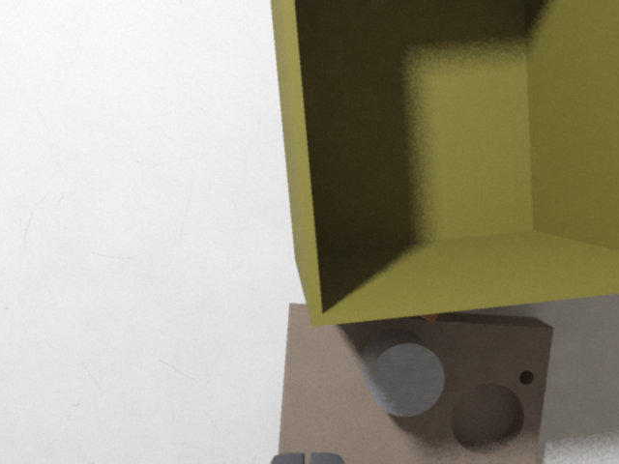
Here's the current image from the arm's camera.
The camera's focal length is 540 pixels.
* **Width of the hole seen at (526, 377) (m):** 0.01 m
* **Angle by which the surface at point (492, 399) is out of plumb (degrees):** 90°
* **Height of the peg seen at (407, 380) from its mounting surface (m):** 0.03 m
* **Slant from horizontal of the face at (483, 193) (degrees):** 0°
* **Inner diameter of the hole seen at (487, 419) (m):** 0.05 m
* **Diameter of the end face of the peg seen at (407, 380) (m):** 0.05 m
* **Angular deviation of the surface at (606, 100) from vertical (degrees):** 0°
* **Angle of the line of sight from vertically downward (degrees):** 8°
